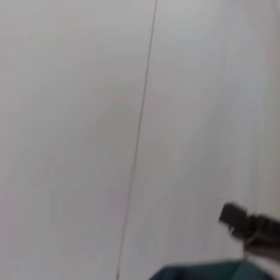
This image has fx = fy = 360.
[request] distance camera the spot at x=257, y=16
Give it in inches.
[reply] about 52 inches
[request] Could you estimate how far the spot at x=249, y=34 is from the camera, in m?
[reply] about 1.26 meters
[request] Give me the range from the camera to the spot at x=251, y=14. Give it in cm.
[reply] about 128 centimeters
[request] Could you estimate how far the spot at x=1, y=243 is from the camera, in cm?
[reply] about 49 centimeters
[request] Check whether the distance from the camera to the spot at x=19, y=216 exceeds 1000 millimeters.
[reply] no
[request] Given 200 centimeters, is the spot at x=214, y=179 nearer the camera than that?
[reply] yes
